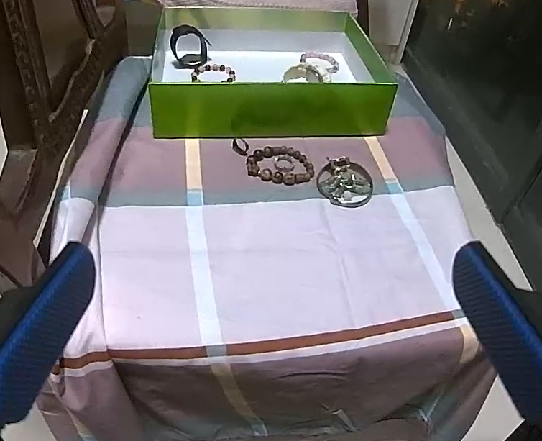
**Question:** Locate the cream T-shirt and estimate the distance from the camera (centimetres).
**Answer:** no cream T-shirt in view

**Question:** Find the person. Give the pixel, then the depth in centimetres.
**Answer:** not visible

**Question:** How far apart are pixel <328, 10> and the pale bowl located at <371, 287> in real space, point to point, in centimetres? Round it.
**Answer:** not in the image

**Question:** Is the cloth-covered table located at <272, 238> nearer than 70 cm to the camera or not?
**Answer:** yes

